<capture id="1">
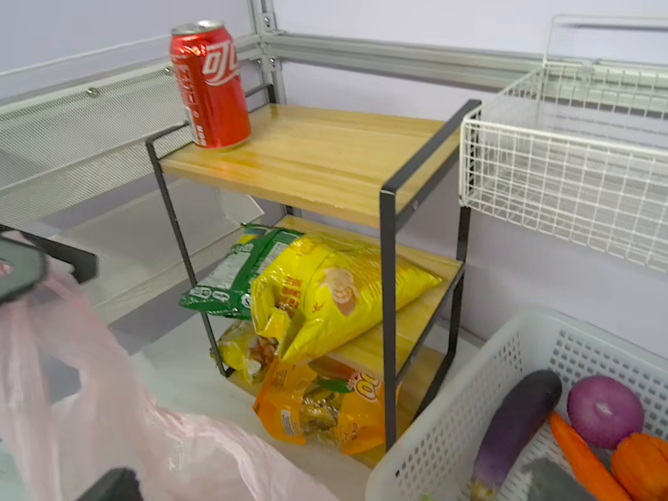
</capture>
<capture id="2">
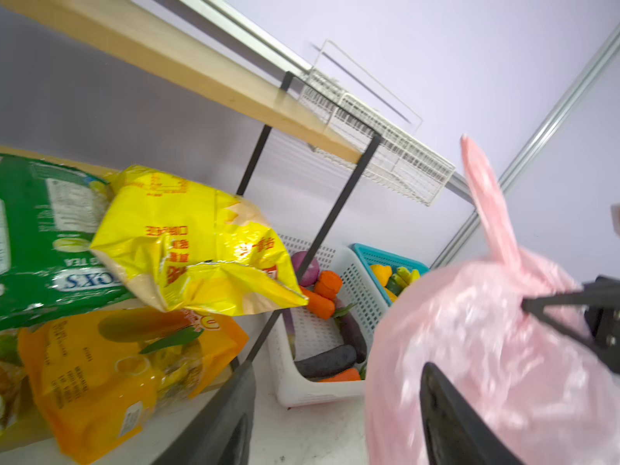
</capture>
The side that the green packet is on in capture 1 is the left.
